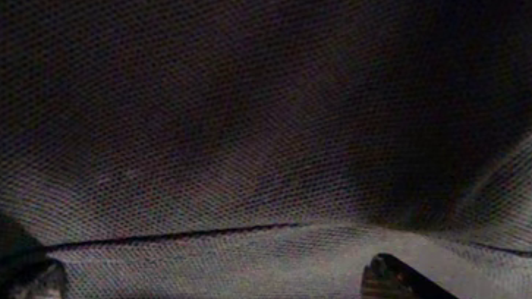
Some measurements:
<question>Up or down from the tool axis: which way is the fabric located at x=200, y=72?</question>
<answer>Up.</answer>
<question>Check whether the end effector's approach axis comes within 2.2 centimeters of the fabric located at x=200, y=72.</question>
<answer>No.</answer>
